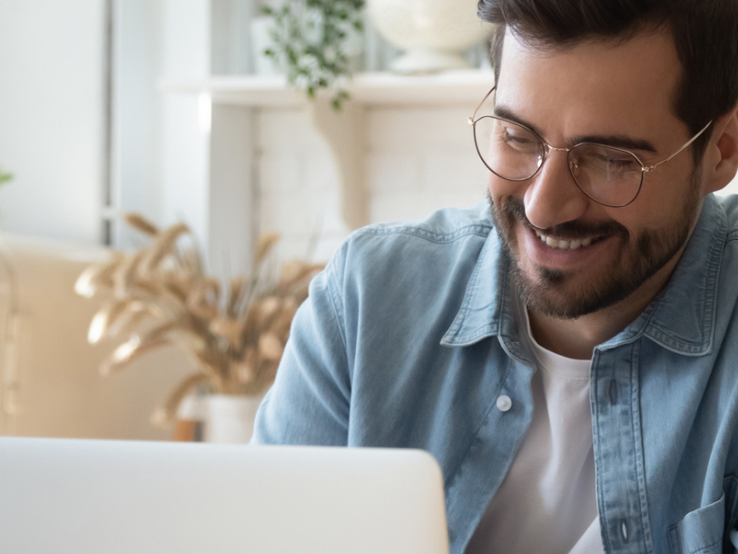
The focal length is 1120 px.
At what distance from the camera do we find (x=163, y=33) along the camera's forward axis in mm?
2144

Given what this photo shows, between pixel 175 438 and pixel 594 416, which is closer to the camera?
pixel 594 416

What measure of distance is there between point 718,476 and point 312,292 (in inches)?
18.6

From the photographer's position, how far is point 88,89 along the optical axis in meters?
2.17

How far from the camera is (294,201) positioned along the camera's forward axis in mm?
2098

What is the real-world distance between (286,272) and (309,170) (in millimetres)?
400

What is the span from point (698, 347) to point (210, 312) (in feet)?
2.87

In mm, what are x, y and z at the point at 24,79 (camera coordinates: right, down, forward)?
(-648, -375, 2219)

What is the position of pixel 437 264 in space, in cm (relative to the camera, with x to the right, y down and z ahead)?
(8, -1, 121)

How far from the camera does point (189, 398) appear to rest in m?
1.83

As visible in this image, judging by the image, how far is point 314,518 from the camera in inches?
24.8

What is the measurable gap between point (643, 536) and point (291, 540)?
496mm

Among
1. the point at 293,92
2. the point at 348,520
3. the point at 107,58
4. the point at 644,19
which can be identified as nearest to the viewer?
the point at 348,520

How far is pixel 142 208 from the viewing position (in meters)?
2.19

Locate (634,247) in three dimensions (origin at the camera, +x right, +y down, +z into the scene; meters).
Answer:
(0.26, -0.03, 1.06)

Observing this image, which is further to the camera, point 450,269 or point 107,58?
point 107,58

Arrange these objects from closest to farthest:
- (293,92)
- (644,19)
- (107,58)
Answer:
(644,19) < (293,92) < (107,58)

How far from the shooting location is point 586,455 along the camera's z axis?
3.59ft

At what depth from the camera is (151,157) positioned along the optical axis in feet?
7.19

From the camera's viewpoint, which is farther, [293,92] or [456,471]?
[293,92]

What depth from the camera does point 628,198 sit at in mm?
1038

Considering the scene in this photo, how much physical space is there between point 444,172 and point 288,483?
1413 mm

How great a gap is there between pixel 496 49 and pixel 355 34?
75cm
